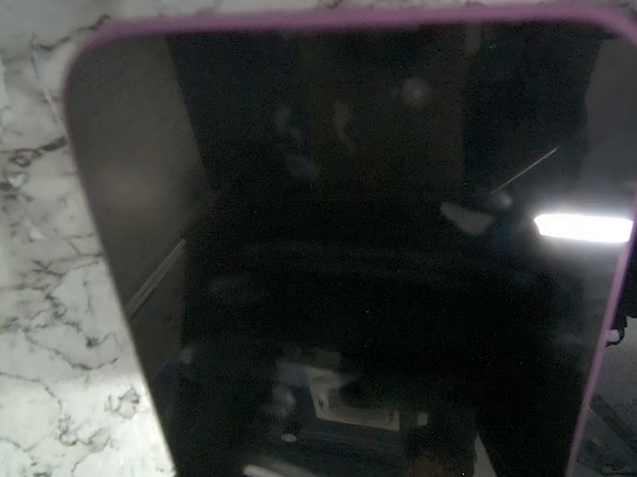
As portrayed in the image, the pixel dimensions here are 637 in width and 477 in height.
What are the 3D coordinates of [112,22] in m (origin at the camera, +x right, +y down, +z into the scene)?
(-0.046, -0.046, 0.104)

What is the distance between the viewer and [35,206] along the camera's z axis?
0.371ft

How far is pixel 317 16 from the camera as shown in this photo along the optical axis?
10.5cm

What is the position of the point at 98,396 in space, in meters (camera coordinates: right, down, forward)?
(-0.060, 0.041, 0.125)

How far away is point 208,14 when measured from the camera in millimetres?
105

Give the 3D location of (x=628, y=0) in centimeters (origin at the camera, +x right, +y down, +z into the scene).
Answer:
(8.2, -5.9, 10.6)

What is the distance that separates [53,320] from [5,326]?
12 mm

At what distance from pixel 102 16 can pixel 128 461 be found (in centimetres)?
11.2

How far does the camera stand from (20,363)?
122 millimetres

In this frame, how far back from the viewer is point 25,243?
115 mm

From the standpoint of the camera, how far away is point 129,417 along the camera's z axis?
0.13m

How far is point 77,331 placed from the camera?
12.1 cm

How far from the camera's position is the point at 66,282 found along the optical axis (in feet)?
0.39

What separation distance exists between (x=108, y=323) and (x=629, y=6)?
16.0 cm

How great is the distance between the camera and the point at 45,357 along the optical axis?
0.12 metres
